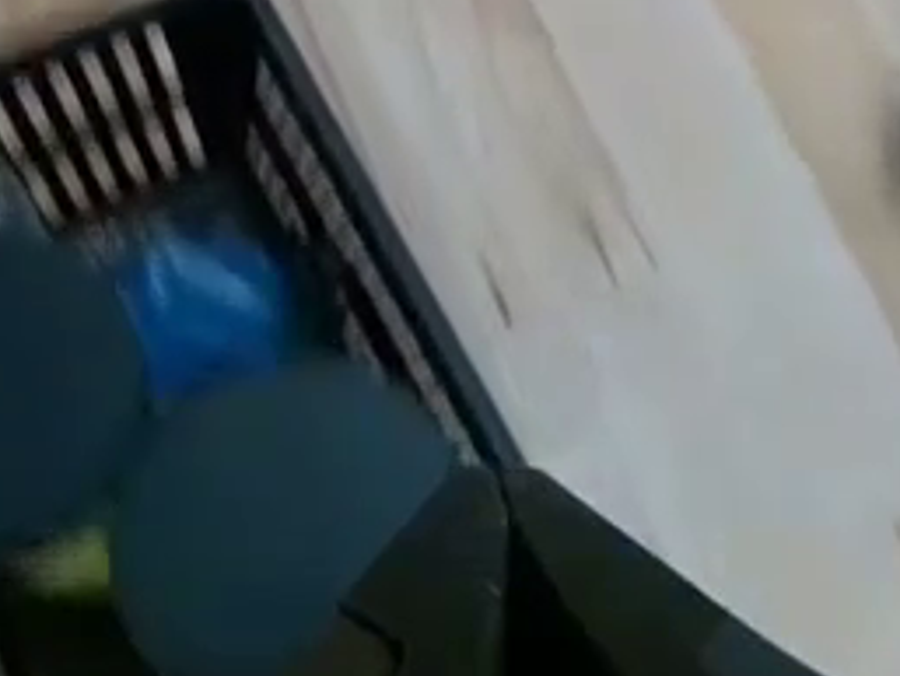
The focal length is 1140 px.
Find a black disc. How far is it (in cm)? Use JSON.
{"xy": [299, 460], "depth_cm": 14.2}
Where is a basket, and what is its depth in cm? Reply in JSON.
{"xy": [159, 117], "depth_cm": 24.2}
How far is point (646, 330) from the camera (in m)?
0.257
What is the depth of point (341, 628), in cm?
7.2
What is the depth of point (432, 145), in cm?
27.1
